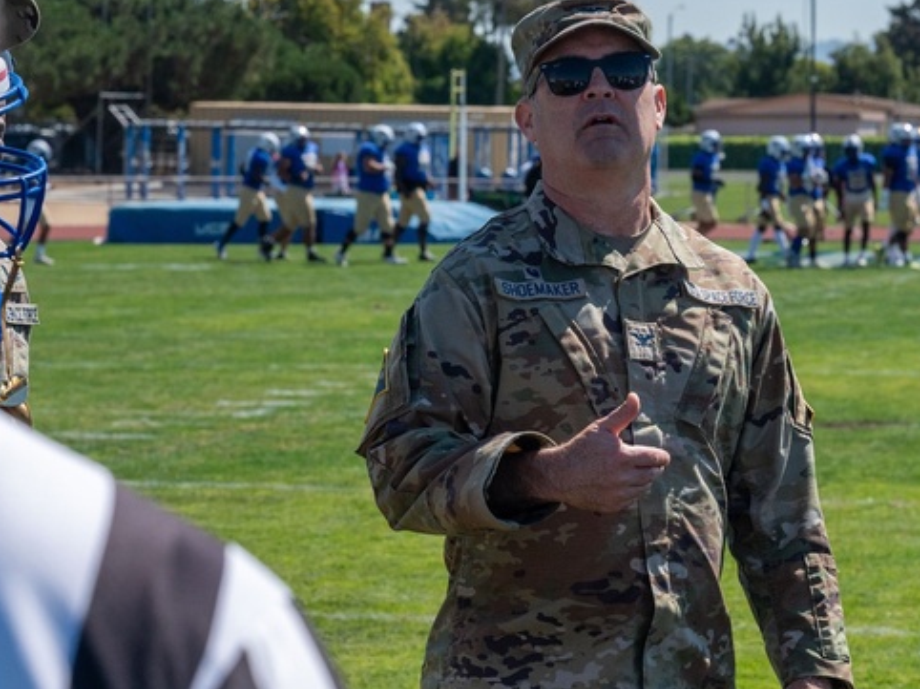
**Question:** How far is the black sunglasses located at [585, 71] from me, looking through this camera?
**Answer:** 4.09 m

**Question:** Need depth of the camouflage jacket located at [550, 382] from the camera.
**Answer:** 3.87 m

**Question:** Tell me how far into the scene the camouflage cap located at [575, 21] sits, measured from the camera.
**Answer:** 4.11 m

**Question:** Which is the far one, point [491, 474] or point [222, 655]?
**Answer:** Point [491, 474]

